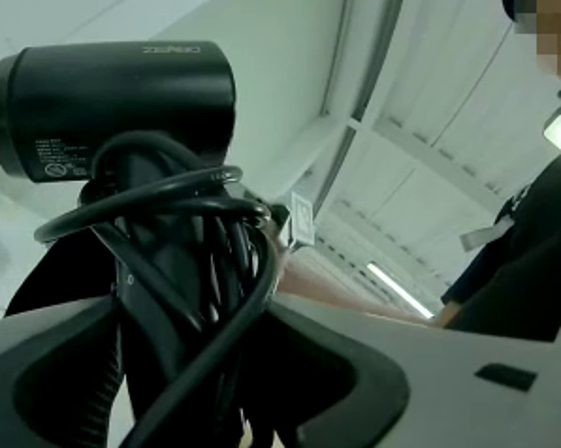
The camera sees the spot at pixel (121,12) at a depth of 30.8 centimetres.
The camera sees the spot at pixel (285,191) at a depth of 216.1 centimetres.
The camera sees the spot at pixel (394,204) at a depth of 324.0 centimetres.
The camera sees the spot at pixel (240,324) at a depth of 9.4 centimetres.
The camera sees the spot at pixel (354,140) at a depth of 258.8 centimetres.
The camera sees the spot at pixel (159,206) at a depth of 9.0 centimetres.
